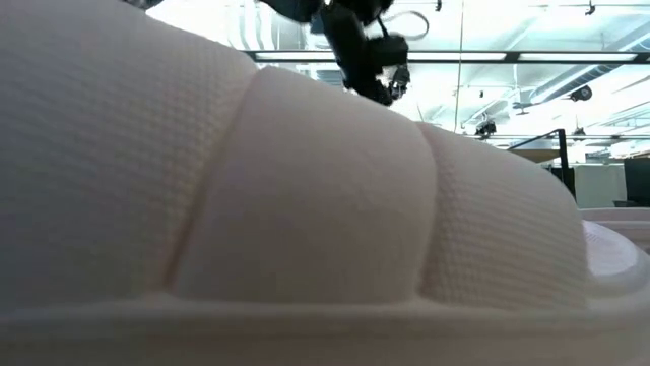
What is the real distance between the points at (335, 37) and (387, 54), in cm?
9.3
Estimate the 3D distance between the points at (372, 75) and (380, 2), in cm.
10.9
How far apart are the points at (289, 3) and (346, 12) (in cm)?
8.8
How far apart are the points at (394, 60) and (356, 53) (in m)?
0.069
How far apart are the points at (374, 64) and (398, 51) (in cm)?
4.3
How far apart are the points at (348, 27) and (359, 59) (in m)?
0.053
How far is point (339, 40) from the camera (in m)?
0.497
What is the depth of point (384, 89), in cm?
50.9
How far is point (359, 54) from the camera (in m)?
0.519
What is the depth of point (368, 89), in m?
0.526
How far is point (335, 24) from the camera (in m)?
0.479
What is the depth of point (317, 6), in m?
0.539
